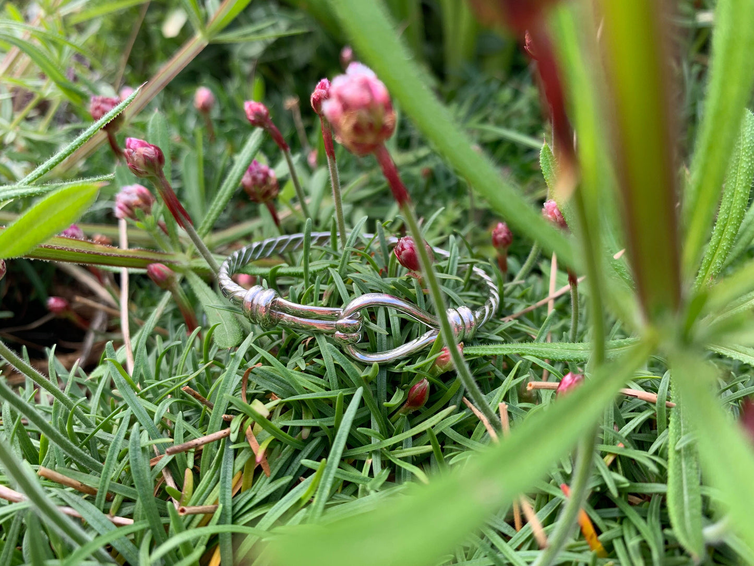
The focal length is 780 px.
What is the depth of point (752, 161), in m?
0.173
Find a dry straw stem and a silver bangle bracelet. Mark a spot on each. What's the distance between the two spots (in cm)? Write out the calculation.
Dry straw stem: at (623, 391), depth ≈ 17.2 cm
Silver bangle bracelet: at (349, 313), depth ≈ 18.5 cm
Difference in the image plane ≈ 6.3 cm
Depth difference = 18.5 - 17.2 = 1.3 cm
Straight-line distance = √(difference in the image plane² + depth difference²) = √(6.3² + 1.3²) = 6.4 cm
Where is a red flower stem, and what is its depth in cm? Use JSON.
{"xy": [433, 283], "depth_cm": 12.8}
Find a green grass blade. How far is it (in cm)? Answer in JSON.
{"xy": [684, 484], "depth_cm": 14.2}
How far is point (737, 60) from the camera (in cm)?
13.5
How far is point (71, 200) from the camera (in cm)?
13.2
